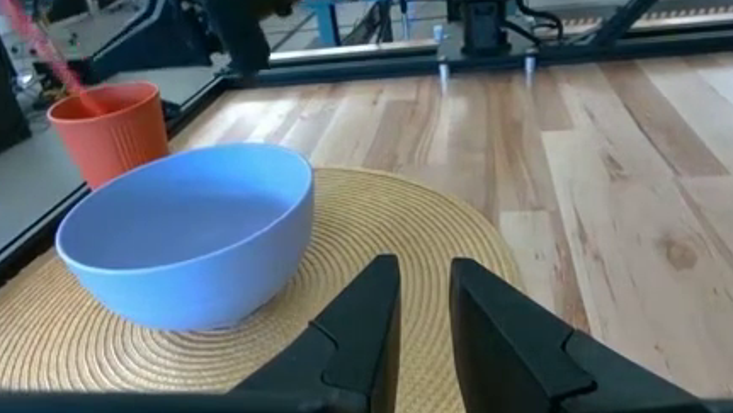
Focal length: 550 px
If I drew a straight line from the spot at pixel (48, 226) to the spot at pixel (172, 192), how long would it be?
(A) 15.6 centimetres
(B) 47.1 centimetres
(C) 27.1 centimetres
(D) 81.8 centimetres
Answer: (A) 15.6 centimetres
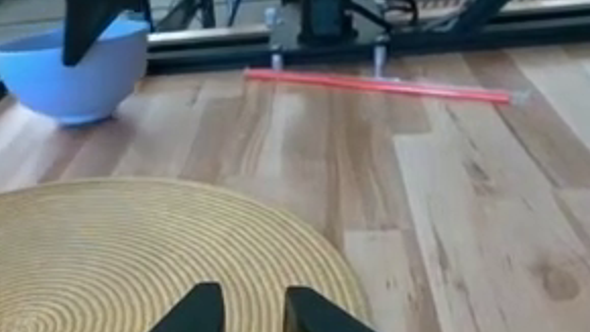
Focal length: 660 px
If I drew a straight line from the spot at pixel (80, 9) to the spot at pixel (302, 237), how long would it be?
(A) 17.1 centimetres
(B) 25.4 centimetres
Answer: (B) 25.4 centimetres
